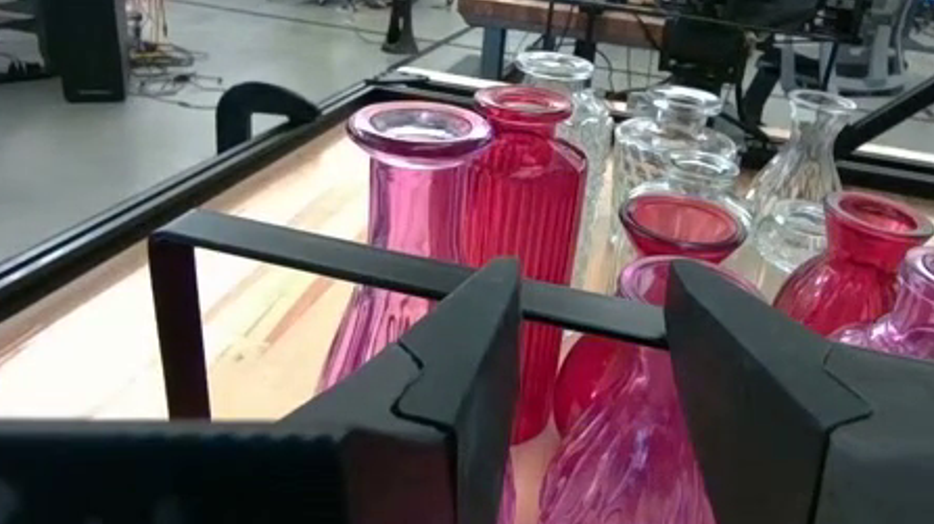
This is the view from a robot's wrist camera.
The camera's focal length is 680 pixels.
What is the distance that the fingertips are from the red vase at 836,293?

153 mm

